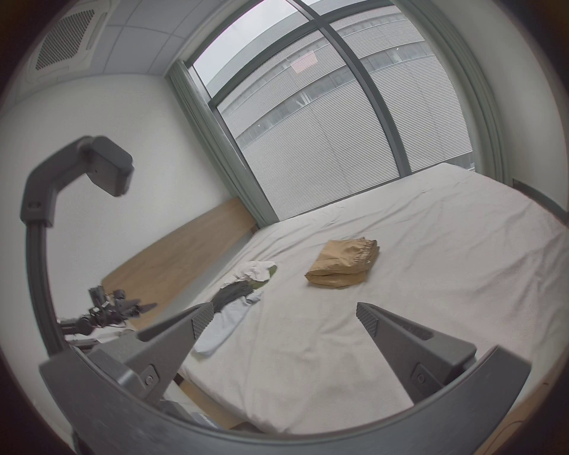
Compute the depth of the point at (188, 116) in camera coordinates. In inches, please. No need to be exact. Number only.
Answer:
55
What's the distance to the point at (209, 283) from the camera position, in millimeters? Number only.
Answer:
1133
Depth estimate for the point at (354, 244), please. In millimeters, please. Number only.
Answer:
608
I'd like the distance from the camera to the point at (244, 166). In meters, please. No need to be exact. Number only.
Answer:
1.55
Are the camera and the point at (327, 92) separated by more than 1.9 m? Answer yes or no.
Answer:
No
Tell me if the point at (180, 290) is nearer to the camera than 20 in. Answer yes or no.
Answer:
No
